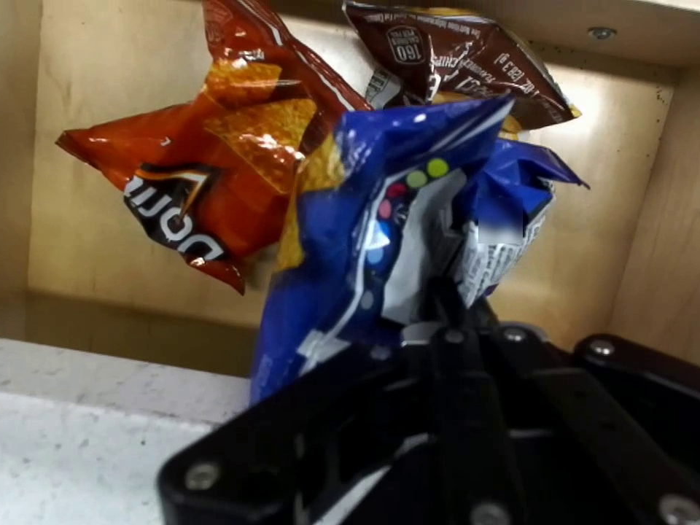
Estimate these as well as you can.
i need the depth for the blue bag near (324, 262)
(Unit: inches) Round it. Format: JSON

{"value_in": 6}

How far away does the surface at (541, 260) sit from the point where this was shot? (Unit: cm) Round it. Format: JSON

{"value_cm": 31}

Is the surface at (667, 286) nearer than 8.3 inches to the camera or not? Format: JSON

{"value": false}

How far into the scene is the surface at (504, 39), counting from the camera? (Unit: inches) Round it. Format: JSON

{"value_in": 9}

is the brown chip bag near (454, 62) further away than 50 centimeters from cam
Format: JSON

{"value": false}

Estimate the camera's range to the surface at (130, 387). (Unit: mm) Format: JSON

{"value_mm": 171}

